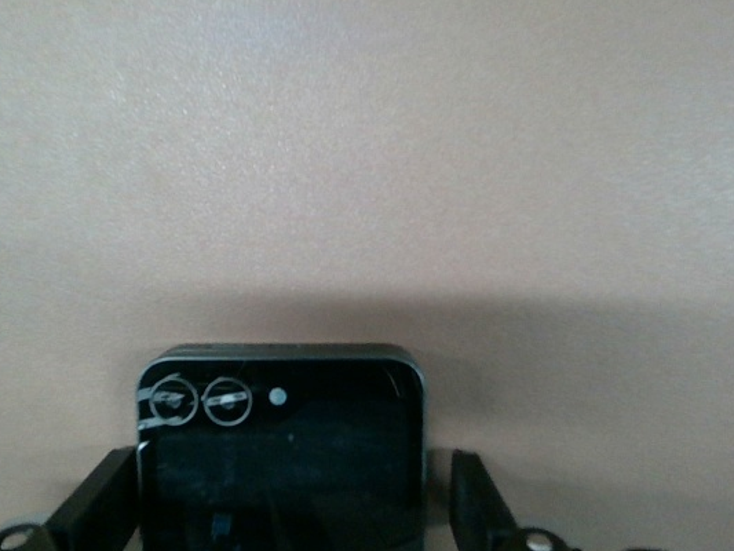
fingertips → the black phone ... 1.5 in.
